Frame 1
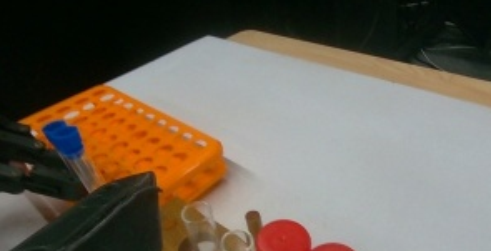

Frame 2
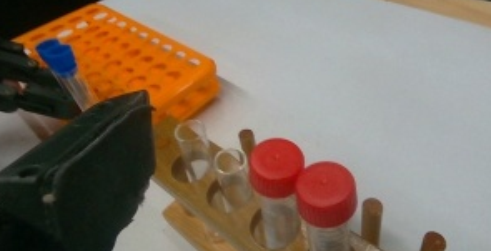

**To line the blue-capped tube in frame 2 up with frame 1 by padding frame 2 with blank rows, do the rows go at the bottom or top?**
top

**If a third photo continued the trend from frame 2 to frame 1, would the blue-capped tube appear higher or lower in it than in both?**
lower

